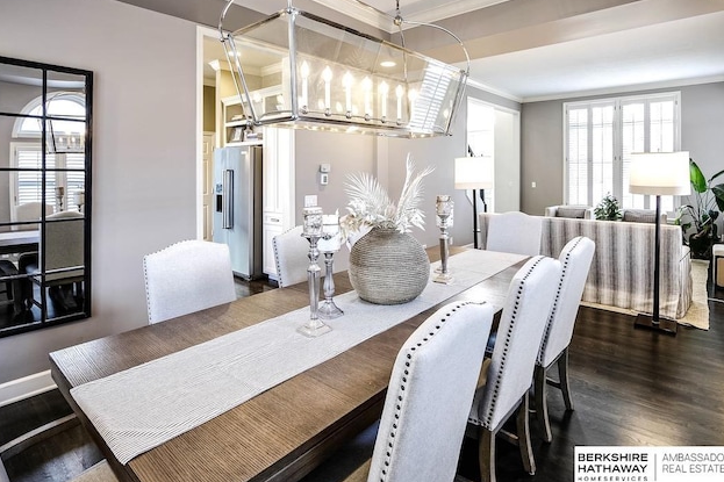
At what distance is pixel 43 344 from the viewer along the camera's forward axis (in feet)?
8.69

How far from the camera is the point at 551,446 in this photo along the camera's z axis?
2.08 metres

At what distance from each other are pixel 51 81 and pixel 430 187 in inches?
180

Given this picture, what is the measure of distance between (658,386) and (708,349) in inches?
36.6

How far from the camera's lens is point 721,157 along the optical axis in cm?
681

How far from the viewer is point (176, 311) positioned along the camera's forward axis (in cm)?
195

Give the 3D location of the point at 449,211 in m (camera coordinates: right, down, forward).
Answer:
(0.49, -0.16, 2.44)

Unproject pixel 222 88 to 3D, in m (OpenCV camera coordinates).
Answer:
(-1.80, -1.96, 5.64)

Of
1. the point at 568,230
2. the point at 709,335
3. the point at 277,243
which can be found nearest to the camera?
the point at 277,243

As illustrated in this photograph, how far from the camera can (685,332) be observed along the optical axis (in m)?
3.53

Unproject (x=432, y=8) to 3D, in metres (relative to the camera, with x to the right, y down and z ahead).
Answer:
(0.63, -2.06, 3.88)

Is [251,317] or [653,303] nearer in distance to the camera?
[251,317]

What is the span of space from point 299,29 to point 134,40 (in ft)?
5.77

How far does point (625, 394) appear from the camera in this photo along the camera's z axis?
2.54 meters

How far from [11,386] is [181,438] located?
7.48 feet

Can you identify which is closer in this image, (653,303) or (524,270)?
(524,270)

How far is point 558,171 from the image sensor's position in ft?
27.2

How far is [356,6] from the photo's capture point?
396 centimetres

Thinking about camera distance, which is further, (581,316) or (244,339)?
(581,316)

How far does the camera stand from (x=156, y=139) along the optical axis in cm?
299

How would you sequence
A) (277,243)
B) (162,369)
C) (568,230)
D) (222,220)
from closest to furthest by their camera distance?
(162,369) < (277,243) < (568,230) < (222,220)

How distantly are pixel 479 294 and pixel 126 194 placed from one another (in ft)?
7.59

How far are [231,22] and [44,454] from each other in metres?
2.93
